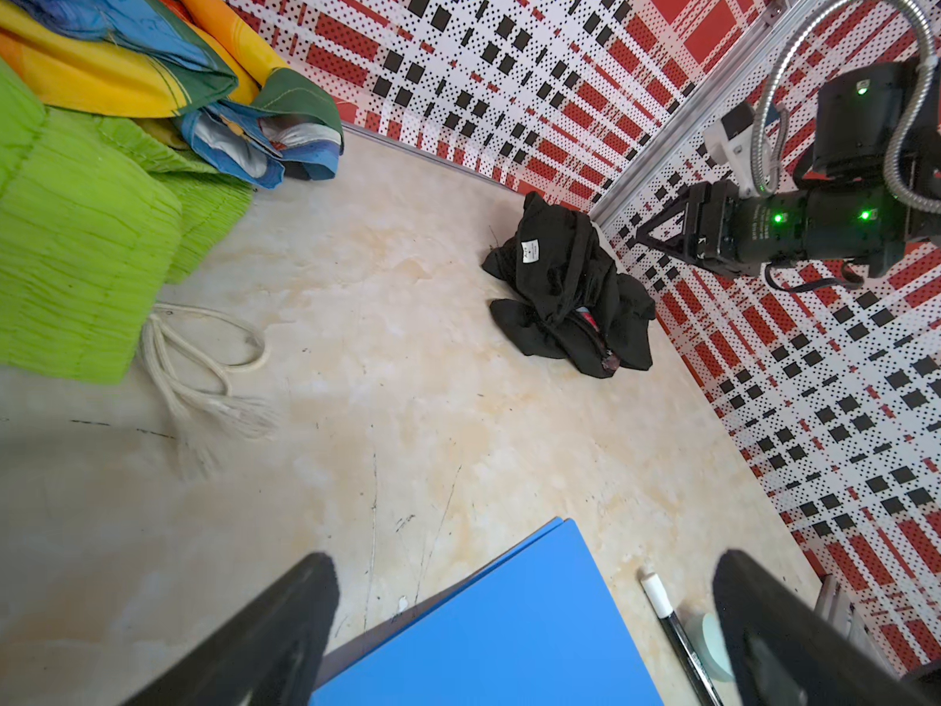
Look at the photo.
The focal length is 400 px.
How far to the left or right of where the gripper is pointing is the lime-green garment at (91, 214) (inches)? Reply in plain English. The sideways correction needed to align the end effector with the lime-green garment at (91, 214) is 6.2 in left.
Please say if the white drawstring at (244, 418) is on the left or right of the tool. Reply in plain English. The lateral correction needed for the white drawstring at (244, 418) is to the left.
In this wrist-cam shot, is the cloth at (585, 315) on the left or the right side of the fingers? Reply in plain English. The side of the gripper that the cloth at (585, 315) is on is the right.
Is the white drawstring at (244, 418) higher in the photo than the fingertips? Yes.
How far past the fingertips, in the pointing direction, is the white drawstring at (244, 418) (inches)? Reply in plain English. The white drawstring at (244, 418) lies ahead of the gripper tips, along the gripper axis, by 5.4 in.
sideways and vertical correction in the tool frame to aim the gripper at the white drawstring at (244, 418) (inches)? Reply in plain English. In the gripper's own frame, pointing the fingers straight at the white drawstring at (244, 418) calls for a shift of 6.5 in left and 2.1 in down.
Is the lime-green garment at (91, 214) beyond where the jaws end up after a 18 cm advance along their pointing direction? No
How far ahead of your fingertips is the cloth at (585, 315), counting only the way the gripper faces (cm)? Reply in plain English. In the gripper's forward direction, the gap from the tips to the cloth at (585, 315) measures 39.6 cm.
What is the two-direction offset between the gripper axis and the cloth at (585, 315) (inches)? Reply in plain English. To line the gripper up with the cloth at (585, 315) in its own frame, it should move 3.2 in right and 3.8 in down.
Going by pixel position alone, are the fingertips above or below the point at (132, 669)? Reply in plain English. The fingertips appear above the point at (132, 669) in the picture.
